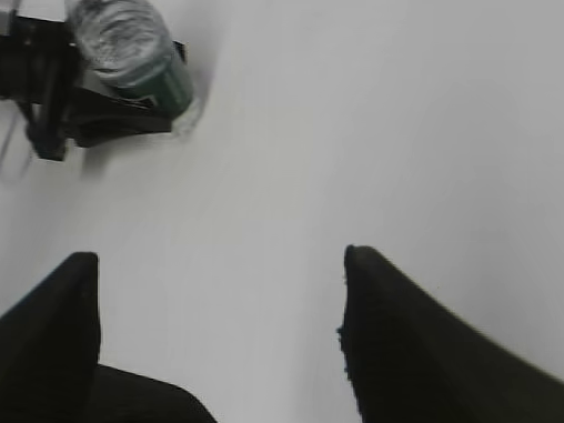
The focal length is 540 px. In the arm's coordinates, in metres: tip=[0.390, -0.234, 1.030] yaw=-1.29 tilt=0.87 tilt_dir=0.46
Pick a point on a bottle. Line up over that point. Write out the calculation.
Bottle: pixel (130, 44)
Going straight down, the gripper lands at: (299, 378)
Offset right in the picture ≈ -0.086 m
Offset up in the picture ≈ 0.194 m
Picture right, in the arm's axes = (cos(yaw), sin(yaw)) = (cos(-1.29), sin(-1.29)) = (0.277, -0.961)
Picture up, in the arm's axes = (-sin(yaw), cos(yaw)) = (0.961, 0.277)
Move = offset right × picture right + offset up × picture up = -0.086 × (0.277, -0.961) + 0.194 × (0.961, 0.277) = (0.163, 0.136) m
New position = tip + move = (0.390, -0.234) + (0.163, 0.136) = (0.553, -0.098) m
Length of the move = √(0.163² + 0.136²) = 0.212 m
Lined up before moving (within 0.02 m)? 0.212 ≥ 0.02, so no
